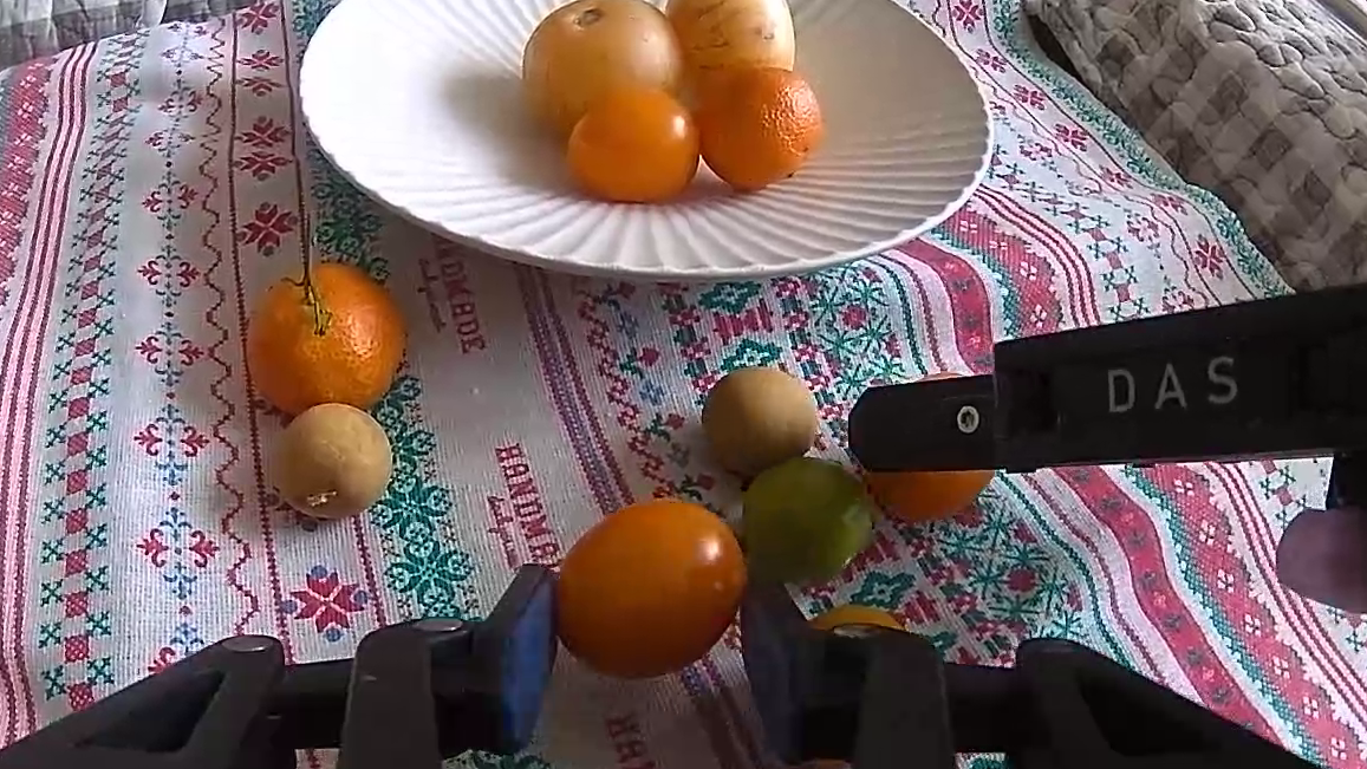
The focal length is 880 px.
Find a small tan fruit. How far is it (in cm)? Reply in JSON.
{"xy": [332, 461], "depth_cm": 17.6}
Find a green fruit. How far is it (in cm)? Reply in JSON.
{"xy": [807, 520], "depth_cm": 17.9}
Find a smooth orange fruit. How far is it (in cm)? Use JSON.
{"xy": [648, 588], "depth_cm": 14.6}
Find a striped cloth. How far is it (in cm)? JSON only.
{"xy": [25, 405], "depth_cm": 18.7}
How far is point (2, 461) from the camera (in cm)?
17.4
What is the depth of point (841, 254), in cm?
19.7
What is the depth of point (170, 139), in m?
0.249
